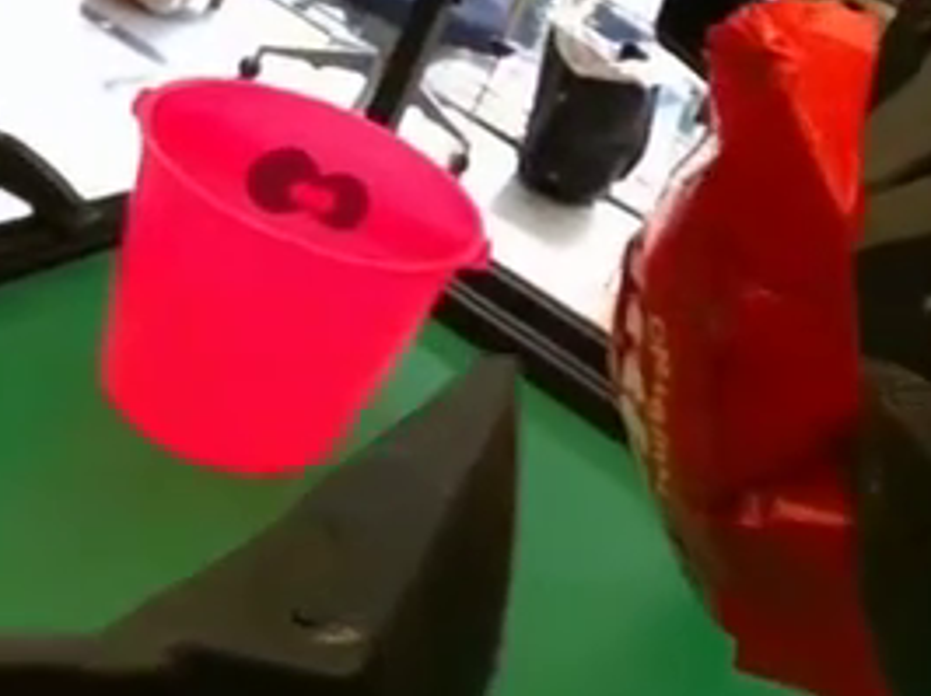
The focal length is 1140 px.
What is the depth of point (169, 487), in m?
0.43
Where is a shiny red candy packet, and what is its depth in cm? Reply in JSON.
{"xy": [733, 309], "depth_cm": 10.9}
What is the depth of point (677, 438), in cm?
11.6
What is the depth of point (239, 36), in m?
3.28
